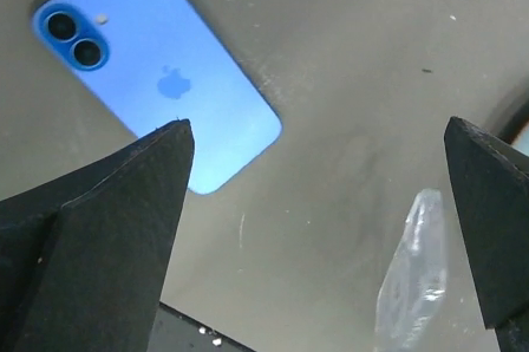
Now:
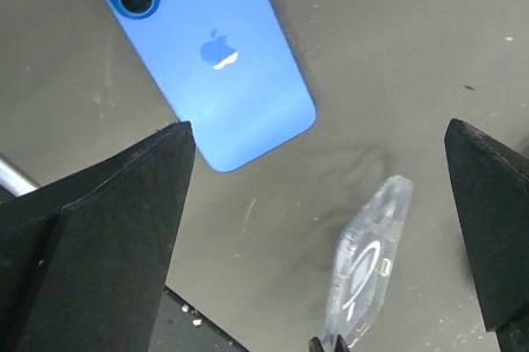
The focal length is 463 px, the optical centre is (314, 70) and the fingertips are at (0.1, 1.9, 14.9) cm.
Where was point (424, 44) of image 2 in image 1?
[369, 39]
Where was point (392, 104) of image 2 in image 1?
[354, 100]
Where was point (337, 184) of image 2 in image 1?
[321, 185]
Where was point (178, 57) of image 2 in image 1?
[138, 95]
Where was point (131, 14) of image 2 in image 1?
[86, 67]
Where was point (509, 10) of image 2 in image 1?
out of view
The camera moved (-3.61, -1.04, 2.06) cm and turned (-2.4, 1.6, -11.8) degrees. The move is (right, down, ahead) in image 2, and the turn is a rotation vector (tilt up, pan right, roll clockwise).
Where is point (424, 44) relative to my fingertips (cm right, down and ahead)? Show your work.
Same point in image 1: (369, 39)
Lens distortion: small
Corrected for the turn = (369, 39) rotated by (2.4, -1.6, 11.8) degrees = (363, 30)
Parallax in x = 363 - 424 = -61 px
Pixels from centre = 363 - 314 = 49 px
Depth = (focal length * move right - pixels from centre * move ahead) / parallax = (463 * (-3.61) - 49 * 2.06) / (-61) = (-1671.43 - 100.94) / (-61) = -1772.37 / (-61) = 29.1 cm
Right of the camera = (x - centre x) * depth / focal length = (424 - 314) * 29.1 / 463 = 6.9 cm
Down from the camera = (y - centre y) * depth / focal length = (44 - 70) * 29.1 / 463 = -1.6 cm
From the fingertips = (right, down, depth) - fingertips = (6.9, -1.6, 29.1) - (0.1, 1.9, 14.9) = (6.8, -3.5, 14.2) cm
Would the fingertips close on that exact spot? no
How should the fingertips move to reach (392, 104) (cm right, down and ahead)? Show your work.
Same point in image 1: (354, 100)
Lens distortion: small
Corrected for the turn = (354, 100) rotated by (2.4, -1.6, 11.8) degrees = (336, 87)
Parallax in x = 336 - 392 = -56 px
Pixels from centre = 336 - 314 = 22 px
Depth = (focal length * move right - pixels from centre * move ahead) / parallax = (463 * (-3.61) - 22 * 2.06) / (-56) = (-1671.43 - 45.32) / (-56) = -1716.75 / (-56) = 30.7 cm
Right of the camera = (x - centre x) * depth / focal length = (392 - 314) * 30.7 / 463 = 5.2 cm
Down from the camera = (y - centre y) * depth / focal length = (104 - 70) * 30.7 / 463 = 2.3 cm
From the fingertips = (right, down, depth) - fingertips = (5.2, 2.3, 30.7) - (0.1, 1.9, 14.9) = (5.1, 0.4, 15.8) cm
Would the fingertips close on that exact spot? no
